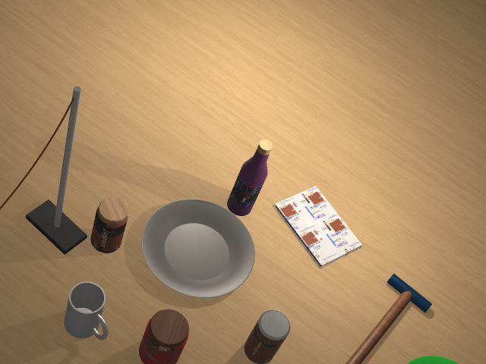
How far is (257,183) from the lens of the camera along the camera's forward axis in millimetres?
1889

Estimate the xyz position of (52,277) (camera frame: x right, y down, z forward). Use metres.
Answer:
(-0.394, 0.199, 1.771)

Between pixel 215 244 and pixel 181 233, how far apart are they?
0.264 ft

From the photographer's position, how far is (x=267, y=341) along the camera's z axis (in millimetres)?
1691

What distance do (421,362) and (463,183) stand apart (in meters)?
0.574

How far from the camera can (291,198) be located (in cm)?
204.2

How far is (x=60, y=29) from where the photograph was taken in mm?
2191

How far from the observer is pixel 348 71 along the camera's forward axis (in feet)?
7.787

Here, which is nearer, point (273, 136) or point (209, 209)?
point (209, 209)

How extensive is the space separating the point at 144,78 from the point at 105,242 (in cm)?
53.7

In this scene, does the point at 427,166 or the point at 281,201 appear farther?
the point at 427,166

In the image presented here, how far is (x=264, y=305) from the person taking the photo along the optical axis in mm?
1860

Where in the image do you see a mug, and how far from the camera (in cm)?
(87, 302), 172.7 cm

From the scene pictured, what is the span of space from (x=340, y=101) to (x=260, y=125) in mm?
263

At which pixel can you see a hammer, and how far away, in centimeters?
[389, 317], 189.5 centimeters

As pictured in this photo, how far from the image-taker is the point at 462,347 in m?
1.927

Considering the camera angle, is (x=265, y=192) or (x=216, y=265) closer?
(x=216, y=265)

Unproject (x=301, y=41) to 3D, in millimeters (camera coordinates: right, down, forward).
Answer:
(163, -395, 2397)

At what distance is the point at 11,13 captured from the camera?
2.181 metres
